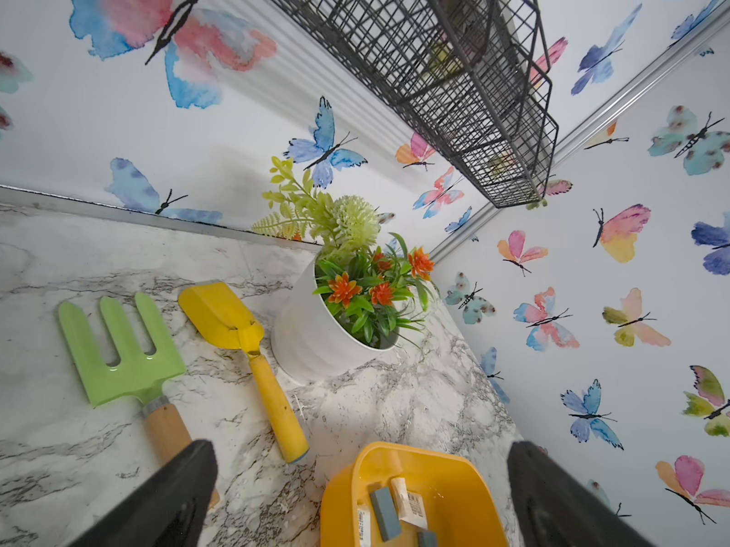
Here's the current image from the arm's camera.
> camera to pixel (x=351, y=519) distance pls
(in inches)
9.8
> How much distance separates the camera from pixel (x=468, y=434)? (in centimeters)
57.2
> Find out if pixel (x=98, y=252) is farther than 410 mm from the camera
No
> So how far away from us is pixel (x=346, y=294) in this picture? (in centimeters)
30.1
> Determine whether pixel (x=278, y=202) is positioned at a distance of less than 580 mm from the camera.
Yes
